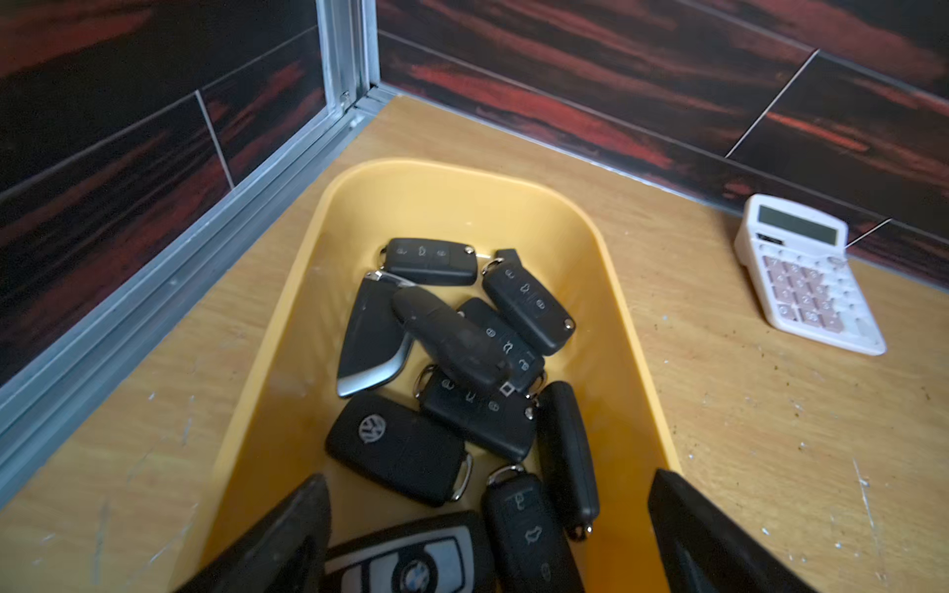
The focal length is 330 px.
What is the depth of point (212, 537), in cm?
9.3
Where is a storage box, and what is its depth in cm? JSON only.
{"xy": [390, 198], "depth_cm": 22.2}
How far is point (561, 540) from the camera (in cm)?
15.3
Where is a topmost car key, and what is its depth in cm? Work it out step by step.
Position in the image: (433, 262)
Endpoints: (384, 258), (477, 265)
Apparent size = sqrt((477 - 384)^2 + (265 - 258)^2) = 93 px
Actual size ≈ 6.6 cm
Depth = focal length * actual size / apparent size = 330 * 6.6 / 93 = 23.4 cm
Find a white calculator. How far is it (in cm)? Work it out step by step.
Position in the image: (792, 239)
Endpoints: (777, 197), (825, 342)
Apparent size = sqrt((825 - 777)^2 + (342 - 197)^2) = 153 px
Actual size ≈ 15.2 cm
Depth = focal length * actual size / apparent size = 330 * 15.2 / 153 = 32.8 cm
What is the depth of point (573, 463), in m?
0.163
